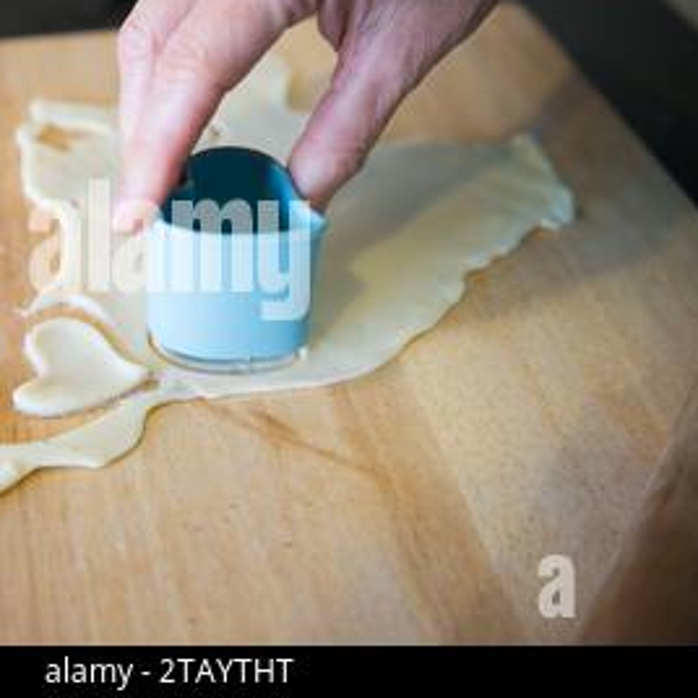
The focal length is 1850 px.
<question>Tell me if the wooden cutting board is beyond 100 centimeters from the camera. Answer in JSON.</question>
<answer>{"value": false}</answer>
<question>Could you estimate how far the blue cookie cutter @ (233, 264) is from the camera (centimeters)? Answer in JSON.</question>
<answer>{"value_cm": 57.9}</answer>
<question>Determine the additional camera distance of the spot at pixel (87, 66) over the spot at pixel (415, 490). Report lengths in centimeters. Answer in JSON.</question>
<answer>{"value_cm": 21.5}</answer>
